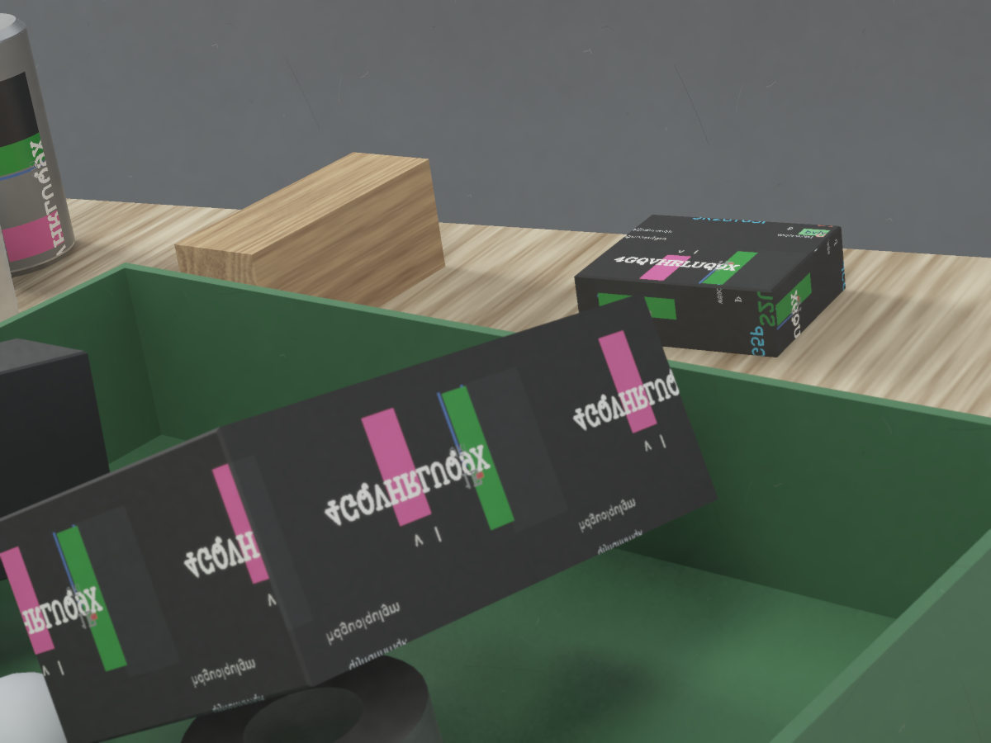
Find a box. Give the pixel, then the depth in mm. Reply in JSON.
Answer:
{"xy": [721, 280], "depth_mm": 837}

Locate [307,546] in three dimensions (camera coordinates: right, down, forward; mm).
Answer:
(-44, 41, 484)

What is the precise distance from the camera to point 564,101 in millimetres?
1216

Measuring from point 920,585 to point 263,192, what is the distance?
31.87 inches

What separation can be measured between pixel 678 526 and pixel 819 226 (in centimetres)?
24.3

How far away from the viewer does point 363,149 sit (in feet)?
4.280

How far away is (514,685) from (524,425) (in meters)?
0.115

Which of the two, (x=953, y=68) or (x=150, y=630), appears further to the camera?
(x=953, y=68)

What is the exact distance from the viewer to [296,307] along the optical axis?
2.469ft

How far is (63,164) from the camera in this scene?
56.74 inches

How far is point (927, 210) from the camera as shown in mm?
1129

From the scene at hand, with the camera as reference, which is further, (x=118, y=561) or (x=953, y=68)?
(x=953, y=68)

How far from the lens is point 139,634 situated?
51.0cm

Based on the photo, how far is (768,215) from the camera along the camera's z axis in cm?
118.0

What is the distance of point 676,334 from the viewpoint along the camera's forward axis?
33.51 inches

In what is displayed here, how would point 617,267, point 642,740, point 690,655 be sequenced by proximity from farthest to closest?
1. point 617,267
2. point 690,655
3. point 642,740

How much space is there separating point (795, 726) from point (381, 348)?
0.994ft

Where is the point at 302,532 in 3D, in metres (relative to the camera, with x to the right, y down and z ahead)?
(-0.045, 0.037, 0.484)
